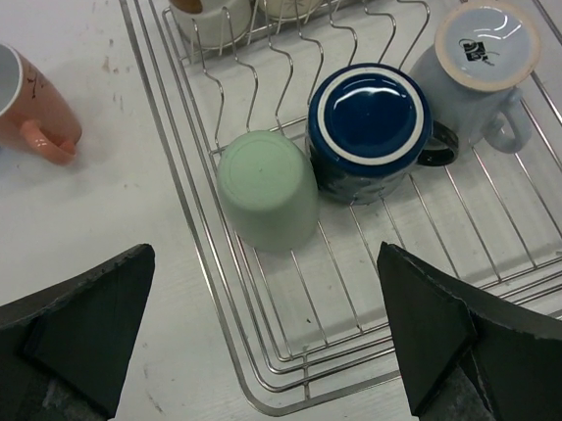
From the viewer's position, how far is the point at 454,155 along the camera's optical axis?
0.953 feet

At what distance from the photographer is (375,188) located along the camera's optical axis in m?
0.275

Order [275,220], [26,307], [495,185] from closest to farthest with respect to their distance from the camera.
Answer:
1. [26,307]
2. [275,220]
3. [495,185]

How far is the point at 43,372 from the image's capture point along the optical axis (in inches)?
3.27

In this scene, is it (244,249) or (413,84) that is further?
(244,249)

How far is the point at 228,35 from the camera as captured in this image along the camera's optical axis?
360 mm

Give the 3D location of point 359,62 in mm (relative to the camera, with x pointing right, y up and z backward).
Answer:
(79, 150, -382)

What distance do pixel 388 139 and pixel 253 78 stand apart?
19.6 centimetres

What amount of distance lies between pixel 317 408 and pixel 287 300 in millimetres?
92

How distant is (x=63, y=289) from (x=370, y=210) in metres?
0.285

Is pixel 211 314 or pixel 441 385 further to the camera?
pixel 211 314

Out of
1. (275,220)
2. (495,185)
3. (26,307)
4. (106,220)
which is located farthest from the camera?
(106,220)

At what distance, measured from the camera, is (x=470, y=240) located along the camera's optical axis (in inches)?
13.14

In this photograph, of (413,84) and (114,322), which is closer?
(114,322)

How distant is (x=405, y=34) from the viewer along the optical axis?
384mm

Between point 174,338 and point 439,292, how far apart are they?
0.975 ft

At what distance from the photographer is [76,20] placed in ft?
1.414

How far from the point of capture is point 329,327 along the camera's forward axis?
331 millimetres

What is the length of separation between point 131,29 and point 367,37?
25.7 centimetres

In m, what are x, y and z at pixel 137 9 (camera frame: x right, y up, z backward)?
(-0.160, 0.226, -0.424)

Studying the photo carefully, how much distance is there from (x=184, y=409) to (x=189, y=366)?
3.5cm

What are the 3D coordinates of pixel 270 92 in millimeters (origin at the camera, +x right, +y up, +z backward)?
(-11, 119, -385)

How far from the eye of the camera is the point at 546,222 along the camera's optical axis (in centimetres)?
33.0
